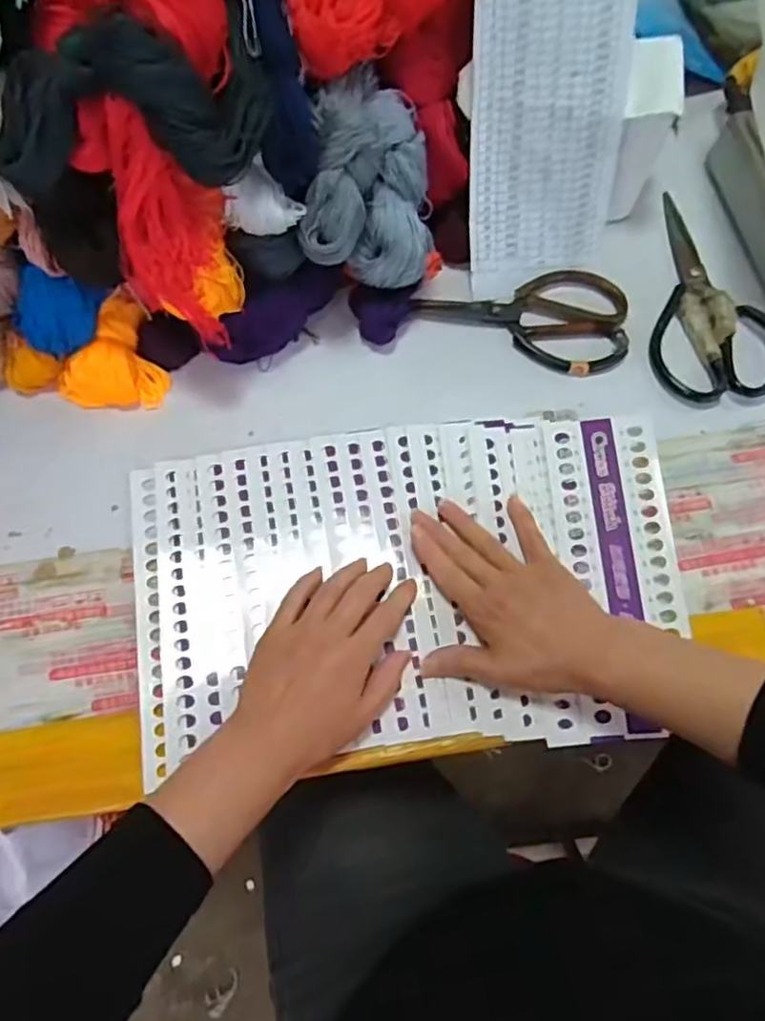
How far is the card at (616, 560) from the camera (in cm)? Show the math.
Edge pixels: (597, 418), (644, 738)
Real size ≈ 24.4 cm
Size in the image = √((644 - 597)² + (738 - 418)²) = 323 px
Focal length ≈ 660 px
Depth = focal length × real size / size in the image = 660 × 24.4 / 323 = 49.9 cm
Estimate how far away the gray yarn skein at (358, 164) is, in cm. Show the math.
Edge pixels: (370, 65), (348, 270)
Real size ≈ 15.7 cm
Size in the image = √((370 - 348)² + (270 - 65)²) = 206 px
Depth = focal length × real size / size in the image = 660 × 15.7 / 206 = 50.3 cm
